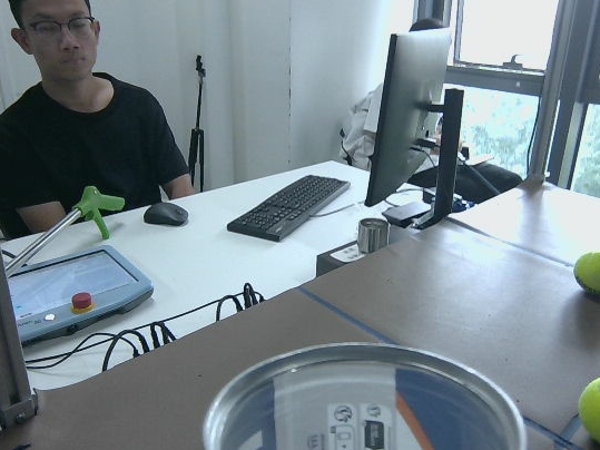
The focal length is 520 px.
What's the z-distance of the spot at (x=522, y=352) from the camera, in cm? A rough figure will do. 64
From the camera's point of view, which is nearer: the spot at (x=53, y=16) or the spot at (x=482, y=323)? spot at (x=482, y=323)
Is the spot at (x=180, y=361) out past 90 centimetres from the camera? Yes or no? No
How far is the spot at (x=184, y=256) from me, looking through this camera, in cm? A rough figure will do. 108
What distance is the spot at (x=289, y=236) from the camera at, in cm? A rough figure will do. 118
